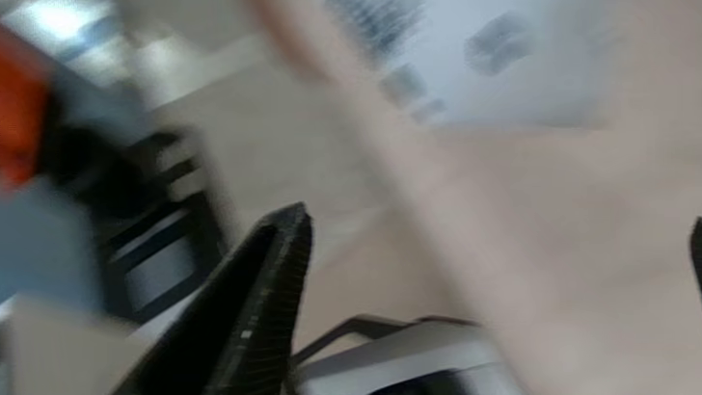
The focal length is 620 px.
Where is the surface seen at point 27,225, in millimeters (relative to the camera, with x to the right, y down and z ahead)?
(-529, 51, 1130)

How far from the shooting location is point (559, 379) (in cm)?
23.2

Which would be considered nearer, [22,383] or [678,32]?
[678,32]

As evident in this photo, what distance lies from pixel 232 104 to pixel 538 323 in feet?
5.300

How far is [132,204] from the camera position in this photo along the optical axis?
66.1 centimetres

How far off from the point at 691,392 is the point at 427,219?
14.6cm

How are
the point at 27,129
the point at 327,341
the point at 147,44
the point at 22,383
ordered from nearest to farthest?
the point at 22,383
the point at 27,129
the point at 327,341
the point at 147,44

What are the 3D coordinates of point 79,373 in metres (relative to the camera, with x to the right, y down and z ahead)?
(-0.146, 0.097, 0.360)

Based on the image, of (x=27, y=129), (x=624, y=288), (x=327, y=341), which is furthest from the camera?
(x=327, y=341)

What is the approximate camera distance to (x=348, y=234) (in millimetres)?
1359

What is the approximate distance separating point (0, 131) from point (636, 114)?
50.4cm

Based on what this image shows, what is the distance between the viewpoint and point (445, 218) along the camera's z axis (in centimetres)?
30.0

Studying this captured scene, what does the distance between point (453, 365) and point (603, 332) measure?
0.619m

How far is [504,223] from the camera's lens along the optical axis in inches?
11.04

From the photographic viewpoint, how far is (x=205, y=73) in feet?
6.309

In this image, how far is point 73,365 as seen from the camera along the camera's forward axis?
360mm

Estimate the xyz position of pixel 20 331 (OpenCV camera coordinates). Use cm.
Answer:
(-16.7, 7.0, 34.4)

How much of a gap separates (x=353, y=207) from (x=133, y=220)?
29.49 inches

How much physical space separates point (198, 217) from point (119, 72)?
4.874ft

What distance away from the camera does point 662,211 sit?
243mm

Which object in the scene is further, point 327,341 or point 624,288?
point 327,341

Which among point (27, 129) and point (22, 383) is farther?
point (27, 129)

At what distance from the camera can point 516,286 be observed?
0.262 m
